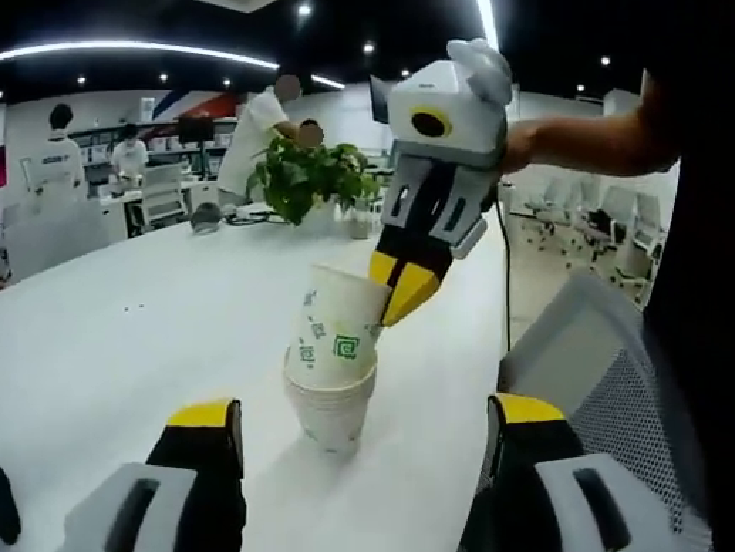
Between the spot at (374, 71) and the spot at (577, 191), the one that comes first in depth is the spot at (577, 191).
Between the spot at (223, 118) and the spot at (512, 44), the one that comes first in depth is the spot at (512, 44).
Between the spot at (519, 218) and the spot at (208, 121), the one that comes first in depth is the spot at (208, 121).
The distance from the spot at (519, 218) to the spot at (577, 191) is 1.3 m.
